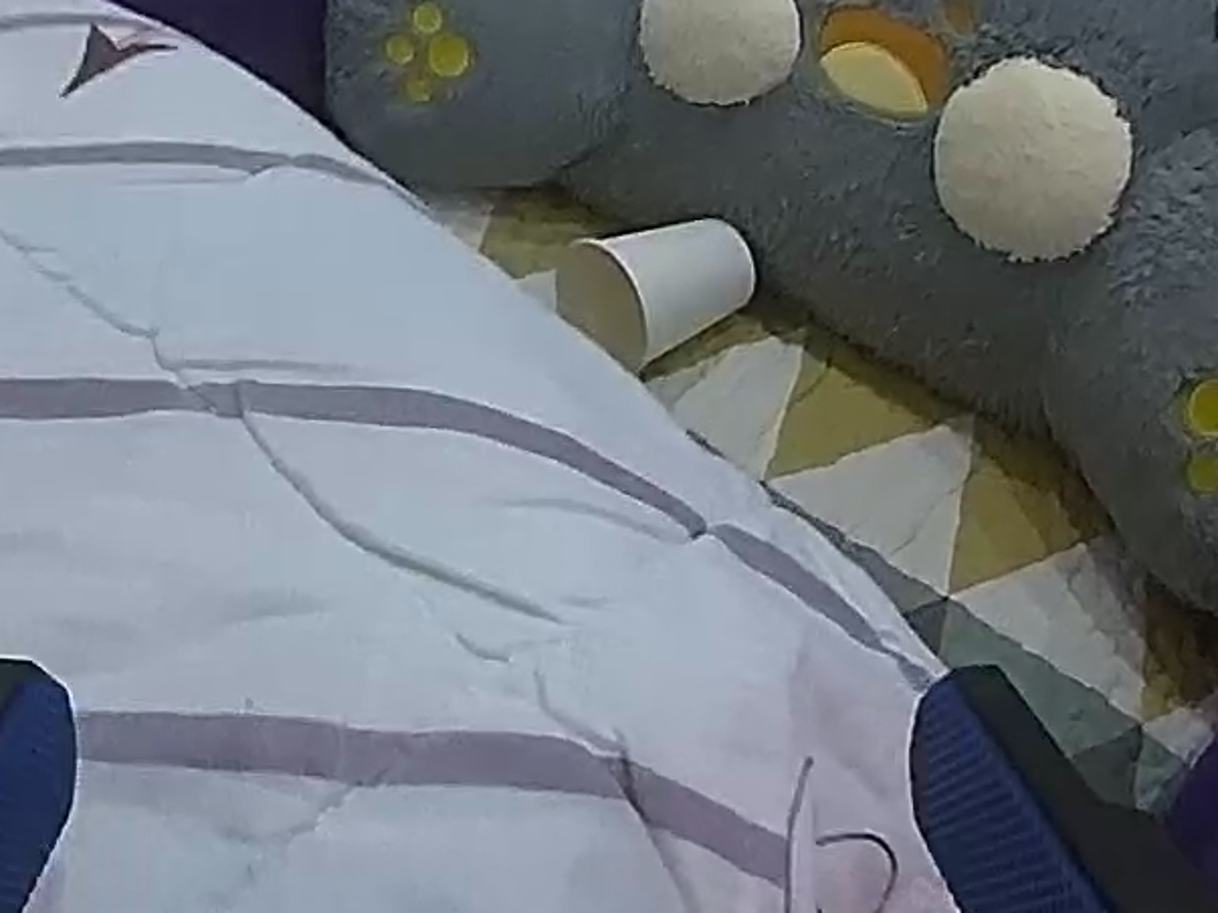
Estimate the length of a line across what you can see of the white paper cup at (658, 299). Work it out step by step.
True span ≈ 6.3 cm
Edges: (646, 231), (668, 352)
Span in the image = √((668 − 646)² + (352 − 231)²) = 123 px
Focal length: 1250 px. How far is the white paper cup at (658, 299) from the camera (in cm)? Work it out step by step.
Distance from the camera = focal length × true span / span in the image = 1250 × 6.3 / 123 = 64.0 cm
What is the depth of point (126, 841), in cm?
13.7
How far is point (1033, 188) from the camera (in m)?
0.518
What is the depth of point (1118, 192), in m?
0.504
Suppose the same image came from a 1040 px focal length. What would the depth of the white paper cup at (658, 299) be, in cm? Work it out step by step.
Distance from the camera = focal length × true span / span in the image = 1040 × 6.3 / 123 = 53.3 cm
